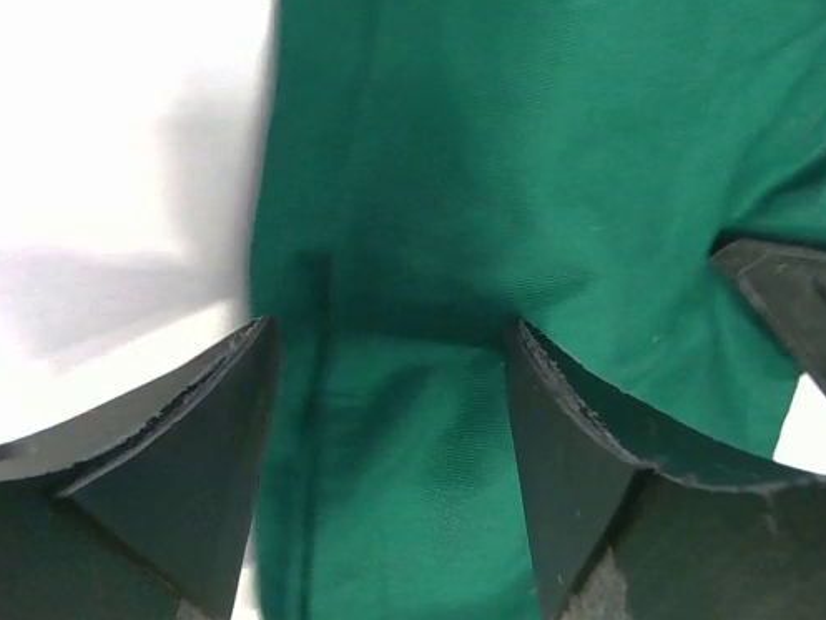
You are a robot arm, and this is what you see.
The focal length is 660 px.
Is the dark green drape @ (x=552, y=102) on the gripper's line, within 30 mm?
no
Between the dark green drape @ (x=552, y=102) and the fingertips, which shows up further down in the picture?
The fingertips are further down in the picture.
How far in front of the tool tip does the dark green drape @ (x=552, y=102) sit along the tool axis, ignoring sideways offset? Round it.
4 cm more.
